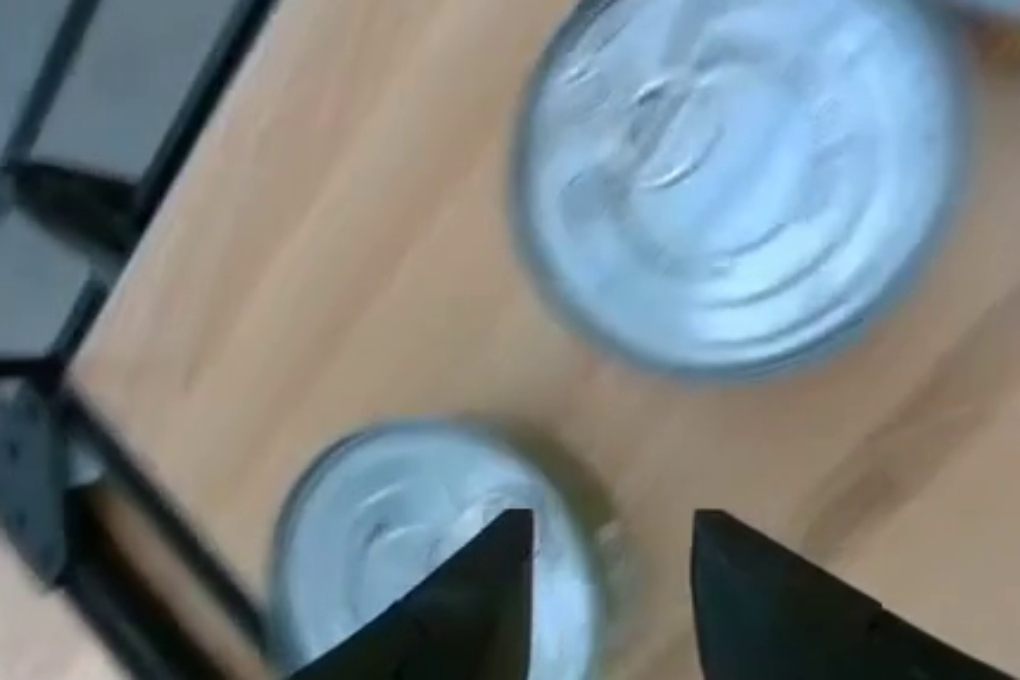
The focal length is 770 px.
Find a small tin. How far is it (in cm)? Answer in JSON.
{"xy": [743, 139], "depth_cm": 14.4}
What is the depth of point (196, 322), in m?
0.23
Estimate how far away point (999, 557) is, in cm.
20.0
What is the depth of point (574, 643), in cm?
16.4
